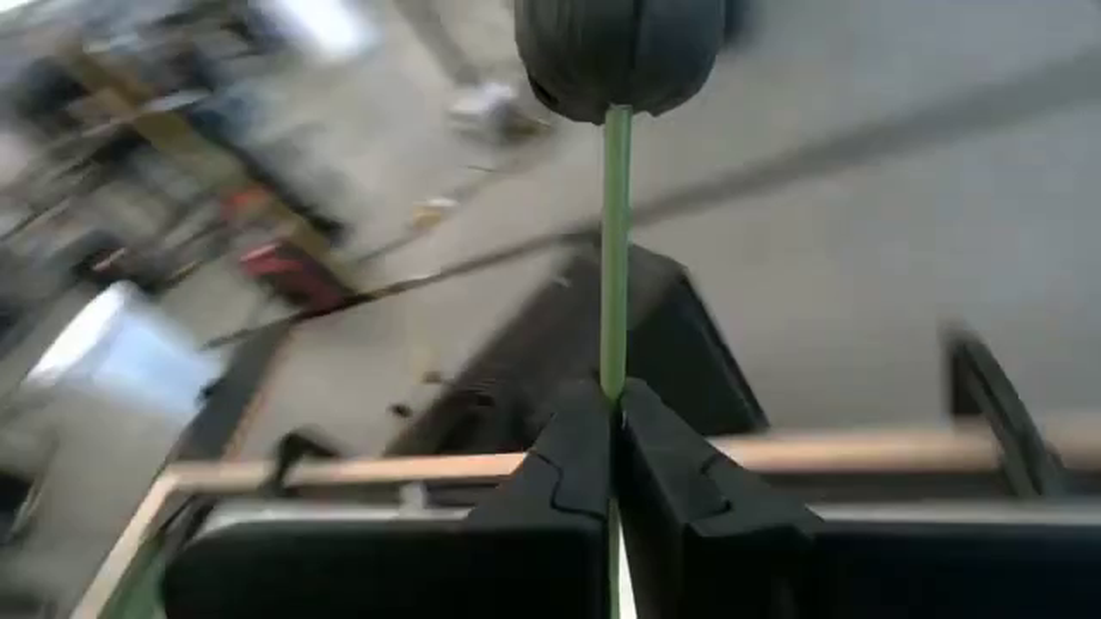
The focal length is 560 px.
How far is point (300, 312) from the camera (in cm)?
278.1
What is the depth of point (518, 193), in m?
2.455
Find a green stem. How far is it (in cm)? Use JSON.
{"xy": [616, 121], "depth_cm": 9.9}
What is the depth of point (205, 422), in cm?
258.5
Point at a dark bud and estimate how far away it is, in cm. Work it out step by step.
Location: (613, 52)
Edge pixels: (525, 61), (713, 61)
Span in pixels = 713 - 525 = 188 px
Physical span: about 3.4 cm
Depth = focal length * physical span / span in pixels = 560 * 3.4 / 188 = 10.1 cm
